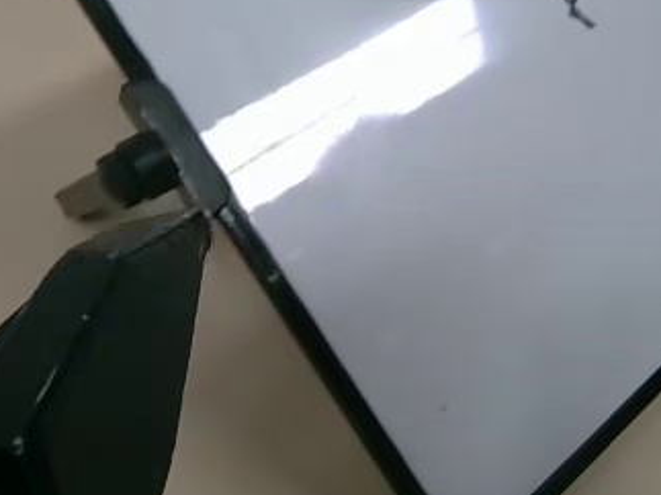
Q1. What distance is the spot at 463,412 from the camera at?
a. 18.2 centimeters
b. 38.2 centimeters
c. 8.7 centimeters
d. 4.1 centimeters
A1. a. 18.2 centimeters

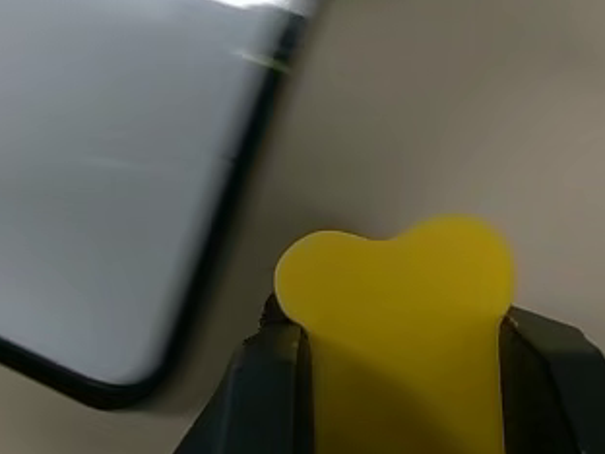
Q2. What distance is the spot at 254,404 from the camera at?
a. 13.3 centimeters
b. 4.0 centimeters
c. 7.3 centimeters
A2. c. 7.3 centimeters

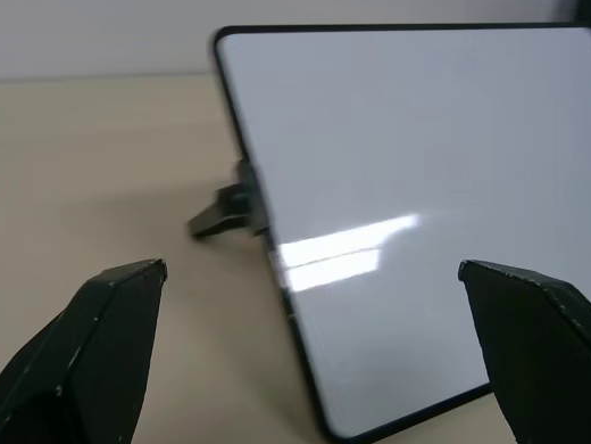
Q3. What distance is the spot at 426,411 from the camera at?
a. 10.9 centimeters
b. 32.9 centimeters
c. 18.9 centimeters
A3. c. 18.9 centimeters

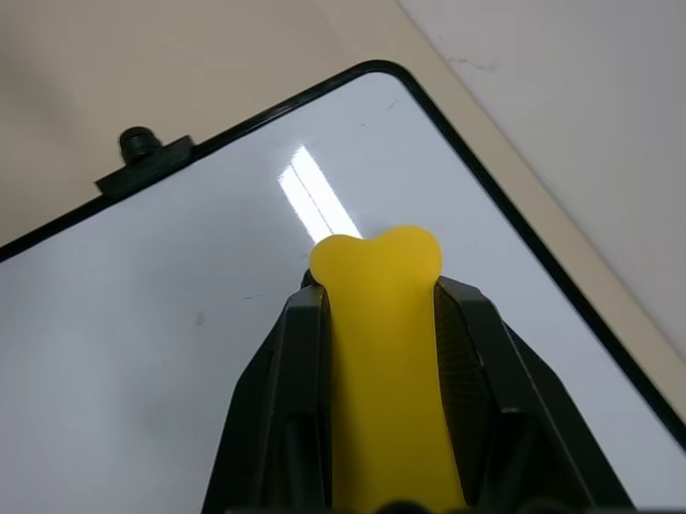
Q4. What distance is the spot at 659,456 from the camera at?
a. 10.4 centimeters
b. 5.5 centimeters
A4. a. 10.4 centimeters

